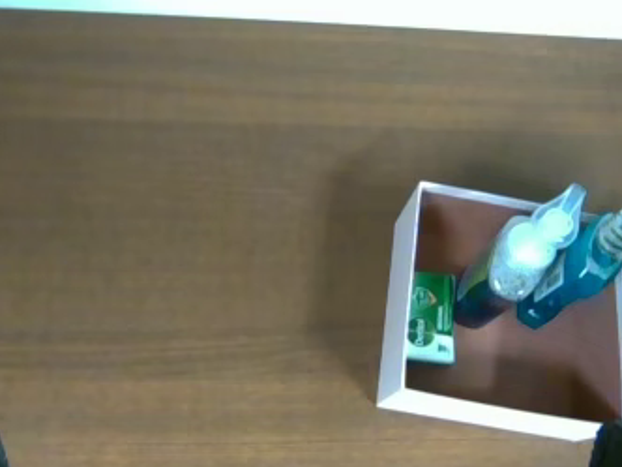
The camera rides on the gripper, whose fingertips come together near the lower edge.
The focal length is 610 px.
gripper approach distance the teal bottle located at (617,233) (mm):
350
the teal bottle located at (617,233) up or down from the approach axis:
down
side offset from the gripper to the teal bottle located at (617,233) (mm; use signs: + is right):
235
